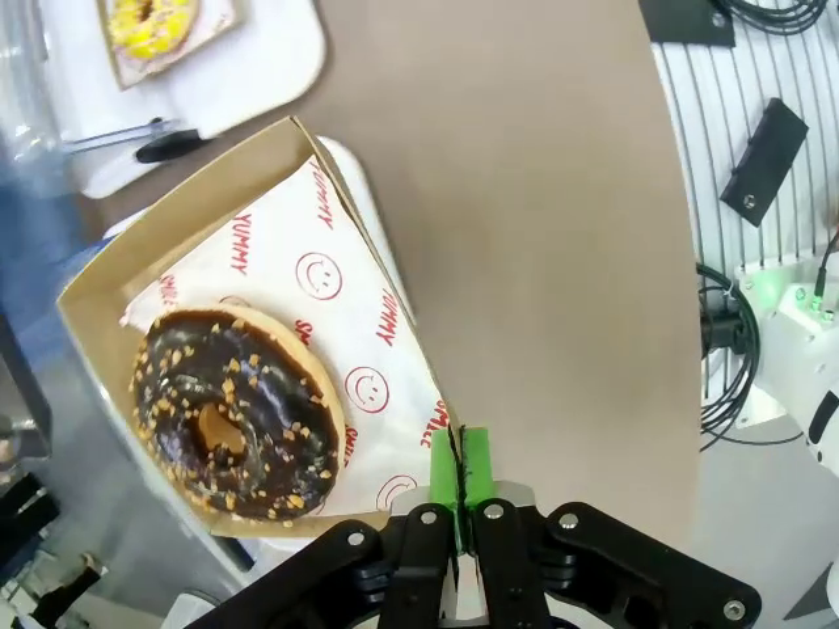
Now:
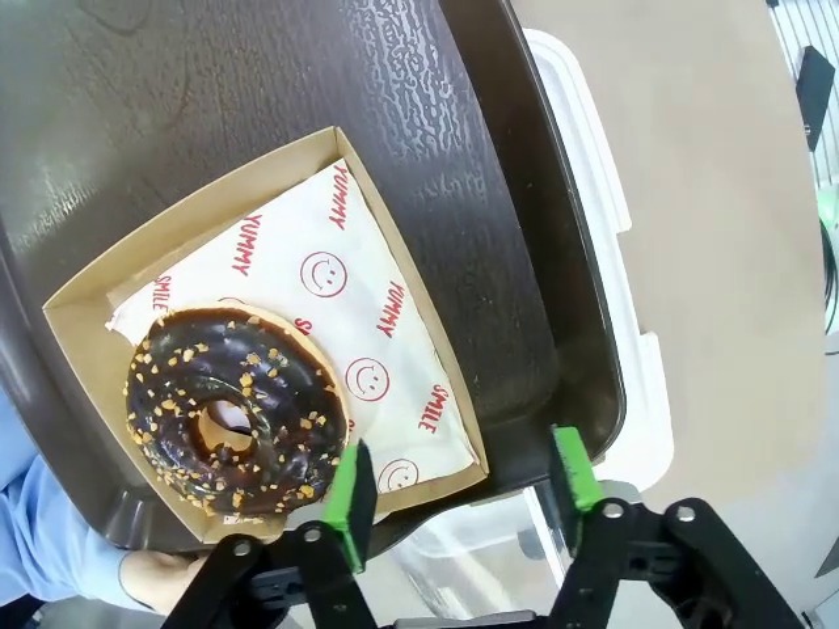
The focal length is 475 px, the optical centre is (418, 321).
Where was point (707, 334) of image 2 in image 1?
[526, 427]
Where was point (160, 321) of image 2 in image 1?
moved
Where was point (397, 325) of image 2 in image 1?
moved
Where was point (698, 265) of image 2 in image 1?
[512, 363]
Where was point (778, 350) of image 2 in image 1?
[625, 453]
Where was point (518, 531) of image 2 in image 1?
hidden
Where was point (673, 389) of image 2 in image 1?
hidden
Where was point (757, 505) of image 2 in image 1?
hidden
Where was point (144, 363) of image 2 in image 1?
moved
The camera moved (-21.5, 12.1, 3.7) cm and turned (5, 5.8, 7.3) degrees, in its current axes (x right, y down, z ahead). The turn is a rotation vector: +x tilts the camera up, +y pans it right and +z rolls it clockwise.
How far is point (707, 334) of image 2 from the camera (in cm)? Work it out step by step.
In image 1: (526, 427)
Lens distortion: too large to triangulate
Depth by eye ≈ 41.9 cm
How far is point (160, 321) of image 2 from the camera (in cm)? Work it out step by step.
In image 1: it moved, so can't triangulate
Depth by eye ≈ 15.3 cm
